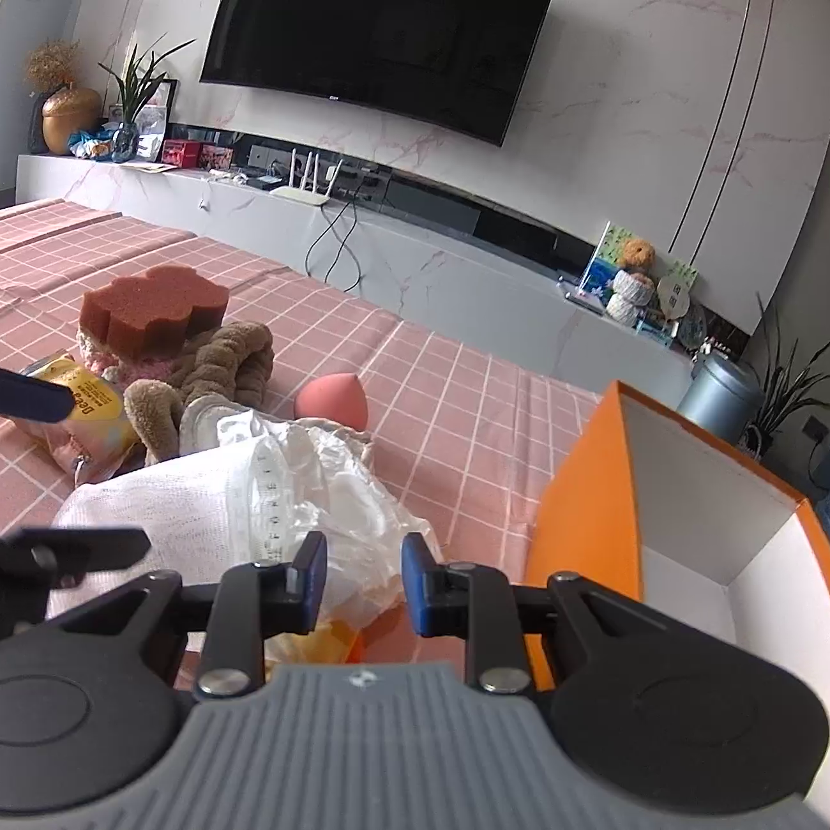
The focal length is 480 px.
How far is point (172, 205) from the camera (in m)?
1.60
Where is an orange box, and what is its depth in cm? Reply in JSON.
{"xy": [659, 511], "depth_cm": 31.8}
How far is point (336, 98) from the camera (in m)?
1.37
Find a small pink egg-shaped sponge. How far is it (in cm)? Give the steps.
Location: (332, 396)
Edges: (299, 390), (367, 404)
Size in the image = √((367 - 299)² + (404 - 390)²) = 69 px
Real size ≈ 4.8 cm
Depth = focal length · real size / size in the image = 480 · 4.8 / 69 = 33.4 cm
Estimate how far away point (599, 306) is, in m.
1.41
